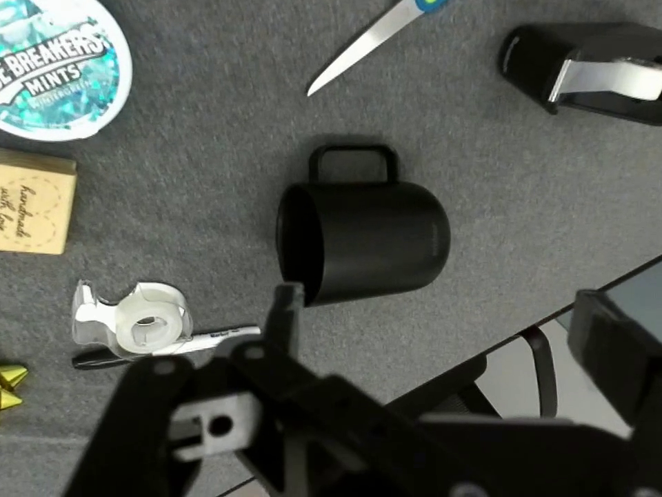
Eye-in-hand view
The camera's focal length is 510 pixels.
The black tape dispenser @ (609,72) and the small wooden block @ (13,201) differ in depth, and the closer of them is the small wooden block.
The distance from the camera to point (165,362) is 107 millimetres.
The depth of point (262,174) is 350 millimetres.
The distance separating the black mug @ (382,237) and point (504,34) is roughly 173 millimetres.
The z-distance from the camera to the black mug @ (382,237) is 318 millimetres.
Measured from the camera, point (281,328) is 128 millimetres away.
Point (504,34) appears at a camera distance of 352 millimetres.
